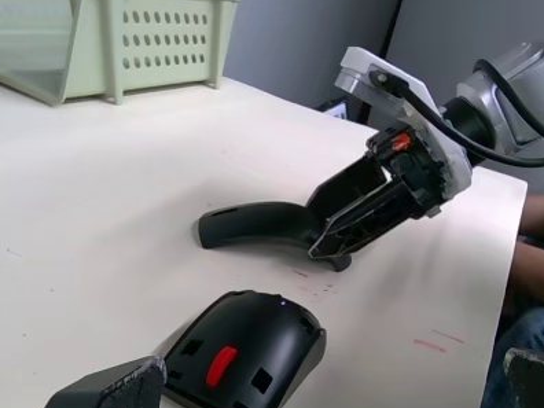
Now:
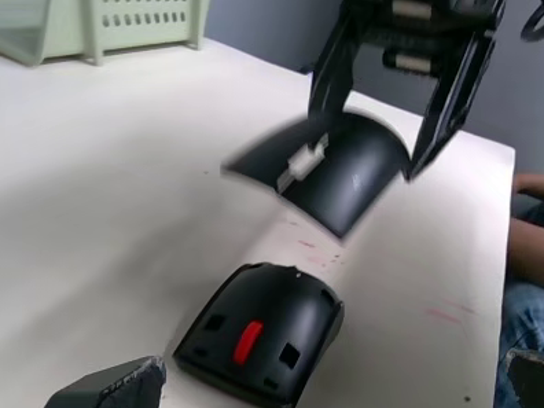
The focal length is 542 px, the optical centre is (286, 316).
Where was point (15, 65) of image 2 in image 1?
[39, 105]
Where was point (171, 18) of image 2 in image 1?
[190, 60]
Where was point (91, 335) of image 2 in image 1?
[77, 358]
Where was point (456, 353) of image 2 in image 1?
[440, 383]
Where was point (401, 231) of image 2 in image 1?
[398, 263]
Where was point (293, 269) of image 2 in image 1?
[277, 297]
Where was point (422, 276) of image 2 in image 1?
[414, 307]
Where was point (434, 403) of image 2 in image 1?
out of view
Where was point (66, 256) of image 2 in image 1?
[63, 282]
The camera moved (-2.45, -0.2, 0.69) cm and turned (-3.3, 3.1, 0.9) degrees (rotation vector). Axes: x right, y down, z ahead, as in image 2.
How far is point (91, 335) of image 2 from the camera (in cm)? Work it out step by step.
Same point in image 1: (77, 358)
Lens distortion: small
Without the rotation = (77, 358) rotated by (3.3, -3.1, -0.9) degrees = (44, 331)
Parallax in x = 44 - 91 = -47 px
Pixels from centre = 44 - 286 = -242 px
Depth = (focal length * move right - pixels from centre * move ahead) / parallax = (542 * (-2.45) - (-242) * 0.69) / (-47) = (-1327.9 - (-166.98)) / (-47) = -1160.92 / (-47) = 24.7 cm
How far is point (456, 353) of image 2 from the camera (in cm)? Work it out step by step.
Same point in image 1: (440, 383)
Lens distortion: small
Without the rotation = (440, 383) rotated by (3.3, -3.1, -0.9) degrees = (409, 349)
Parallax in x = 409 - 456 = -47 px
Pixels from centre = 409 - 286 = 123 px
Depth = (focal length * move right - pixels from centre * move ahead) / parallax = (542 * (-2.45) - 123 * 0.69) / (-47) = (-1327.9 - 84.87) / (-47) = -1412.77 / (-47) = 30.1 cm
